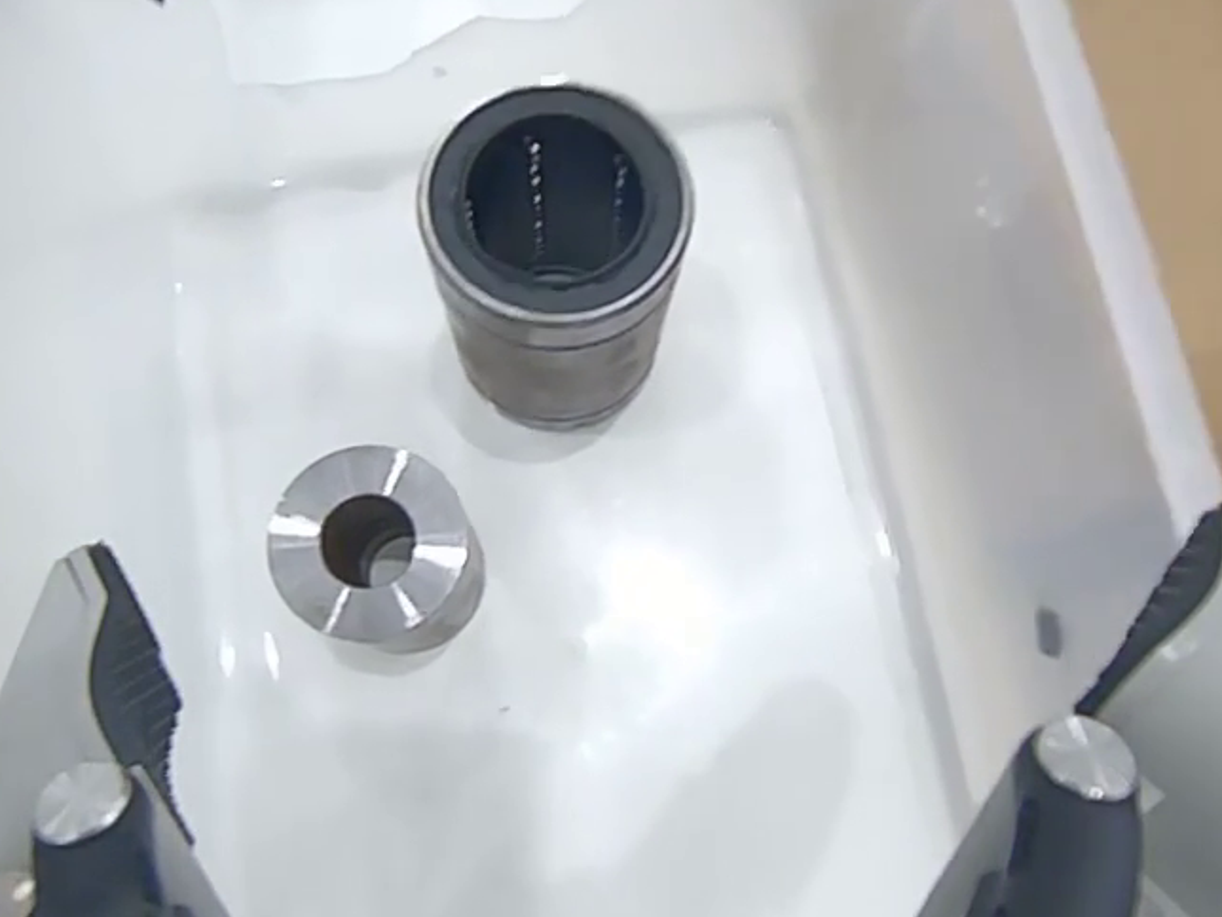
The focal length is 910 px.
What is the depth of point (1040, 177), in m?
0.15
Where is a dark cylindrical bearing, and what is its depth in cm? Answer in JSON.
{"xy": [556, 202], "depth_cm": 18.6}
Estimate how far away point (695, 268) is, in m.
0.24
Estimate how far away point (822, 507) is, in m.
0.23
